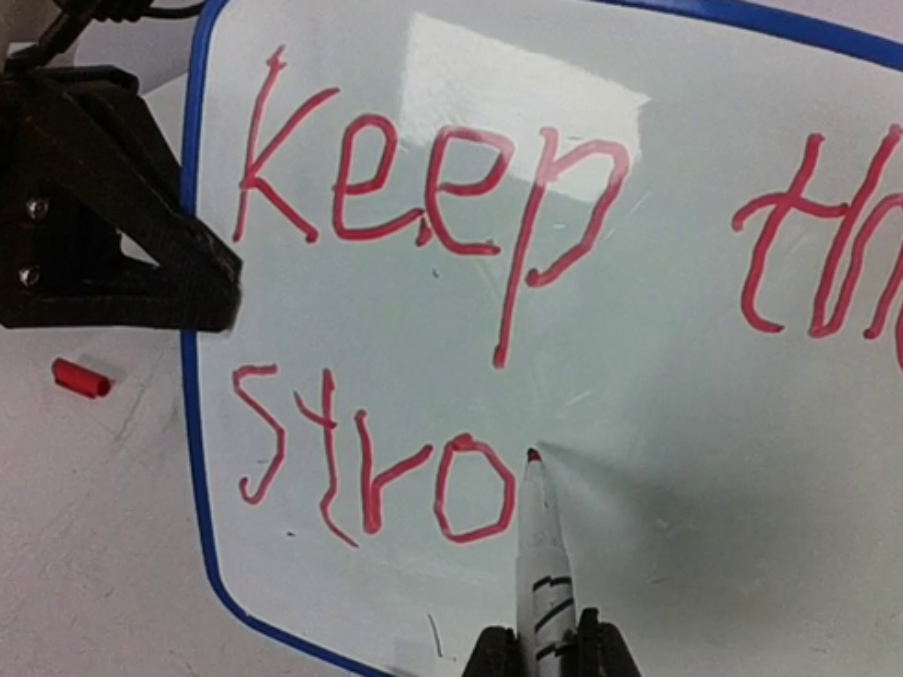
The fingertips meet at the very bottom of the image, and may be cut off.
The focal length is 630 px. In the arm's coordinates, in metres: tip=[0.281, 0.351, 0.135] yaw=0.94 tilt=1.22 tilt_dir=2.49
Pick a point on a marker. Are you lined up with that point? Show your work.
Marker: at (543, 582)
Going straight down, the gripper lands at: (558, 656)
Offset right in the image ≈ -0.002 m
Offset up in the image ≈ 0.013 m
Image right, in the arm's axes = (cos(yaw), sin(yaw)) = (cos(0.94), sin(0.94)) = (0.590, 0.808)
Image up, in the arm's axes = (-sin(yaw), cos(yaw)) = (-0.808, 0.590)
Move = offset right * image right + offset up * image up = -0.002 * (0.590, 0.808) + 0.013 * (-0.808, 0.590) = (-0.012, 0.006) m
Goal = tip + move = (0.281, 0.351) + (-0.012, 0.006) = (0.269, 0.357) m
Length of the move = sqrt((-0.012)^2 + 0.006^2) = 0.013 m
Lined up (within 0.02 m)? 0.013 < 0.02, so yes
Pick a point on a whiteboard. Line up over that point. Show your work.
Whiteboard: at (762, 501)
Going straight down, the gripper lands at: (558, 656)
Offset right in the image ≈ 0.050 m
Offset up in the image ≈ 0.040 m
Image right, in the arm's axes = (cos(yaw), sin(yaw)) = (cos(0.94), sin(0.94)) = (0.590, 0.808)
Image up, in the arm's axes = (-sin(yaw), cos(yaw)) = (-0.808, 0.590)
Move = offset right * image right + offset up * image up = 0.050 * (0.590, 0.808) + 0.040 * (-0.808, 0.590) = (-0.003, 0.064) m
Goal = tip + move = (0.281, 0.351) + (-0.003, 0.064) = (0.278, 0.415) m
Length of the move = sqrt((-0.003)^2 + 0.064^2) = 0.064 m
Already lined up (within 0.02 m)? 0.064 >= 0.02, so no
